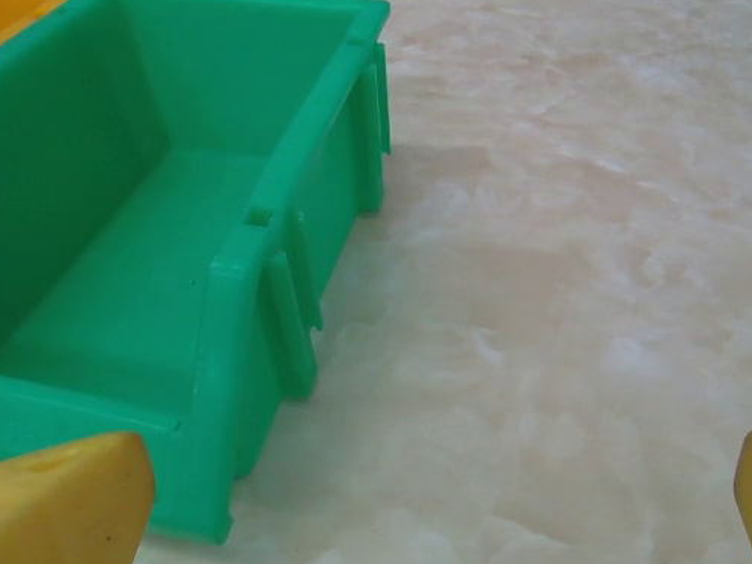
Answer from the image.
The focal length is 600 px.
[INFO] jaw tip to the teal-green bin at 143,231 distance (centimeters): 20
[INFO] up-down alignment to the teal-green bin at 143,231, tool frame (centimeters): down: 3
